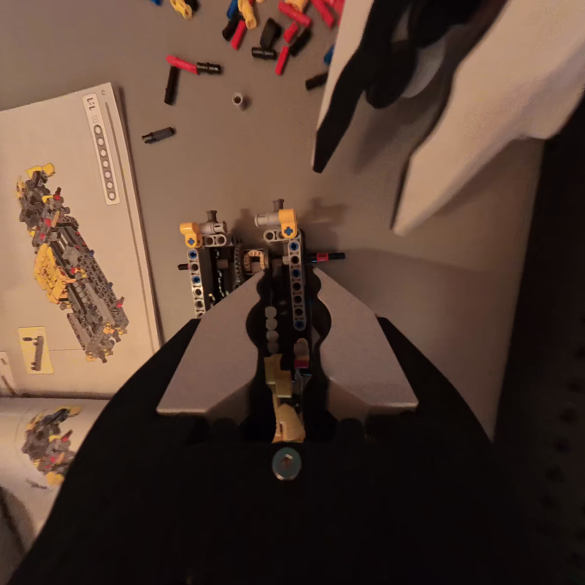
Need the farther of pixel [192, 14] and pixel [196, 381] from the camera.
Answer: pixel [192, 14]
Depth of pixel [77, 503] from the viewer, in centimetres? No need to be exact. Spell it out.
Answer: five centimetres
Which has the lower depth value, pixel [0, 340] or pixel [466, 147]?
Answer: pixel [466, 147]
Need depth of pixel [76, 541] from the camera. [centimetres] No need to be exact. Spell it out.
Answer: four centimetres
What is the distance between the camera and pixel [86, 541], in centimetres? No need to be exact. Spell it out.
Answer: four centimetres
